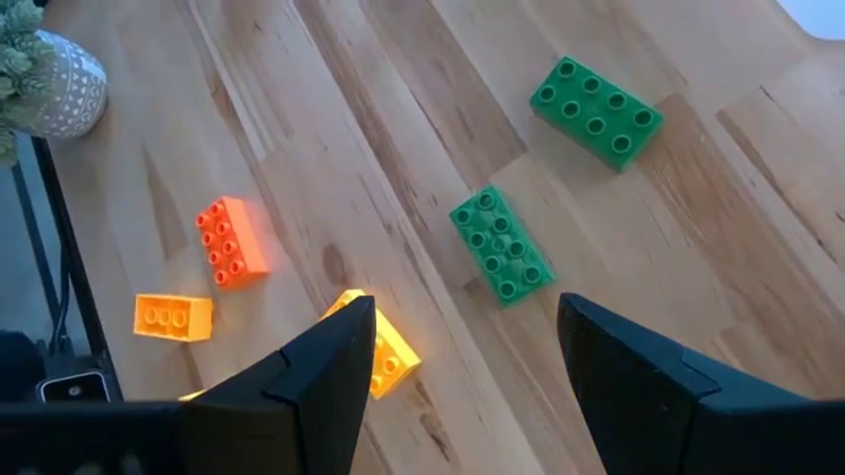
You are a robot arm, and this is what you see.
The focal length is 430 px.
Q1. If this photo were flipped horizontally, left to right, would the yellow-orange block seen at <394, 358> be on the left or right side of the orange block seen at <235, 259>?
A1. left

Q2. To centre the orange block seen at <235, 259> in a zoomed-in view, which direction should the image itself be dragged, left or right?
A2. right

